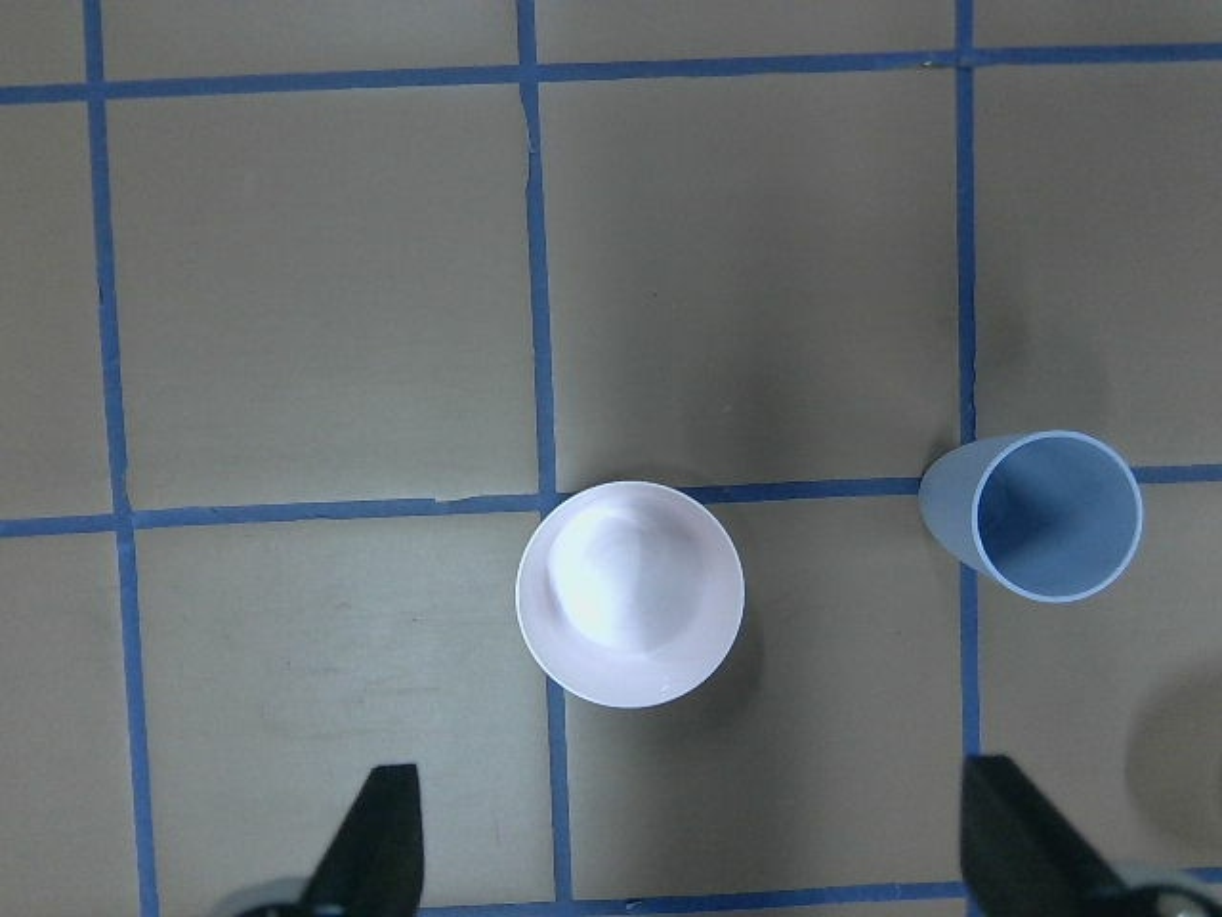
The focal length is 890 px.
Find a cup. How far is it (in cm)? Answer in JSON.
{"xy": [1037, 511], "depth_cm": 46.7}
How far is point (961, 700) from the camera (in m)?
0.502
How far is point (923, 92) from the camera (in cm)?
47.6
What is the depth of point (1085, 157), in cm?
48.0
